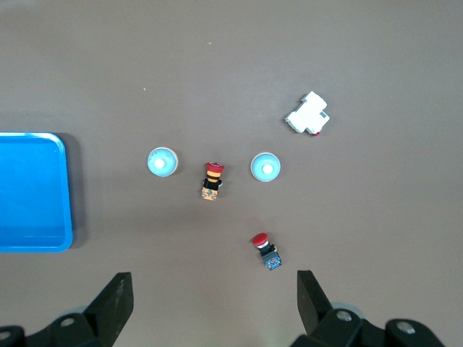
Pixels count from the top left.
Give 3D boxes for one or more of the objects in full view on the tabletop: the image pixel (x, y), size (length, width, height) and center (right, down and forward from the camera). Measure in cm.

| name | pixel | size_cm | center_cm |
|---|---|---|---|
| blue round cup | [162, 162] | [5.7, 5.5, 4.1] | [-14.3, -2.4, 59.5] |
| blue round cup | [265, 167] | [5.9, 5.8, 3.9] | [7.1, -1.5, 59.7] |
| small toy figure | [269, 255] | [8.2, 3.7, 2.9] | [8.1, 17.4, 63.1] |

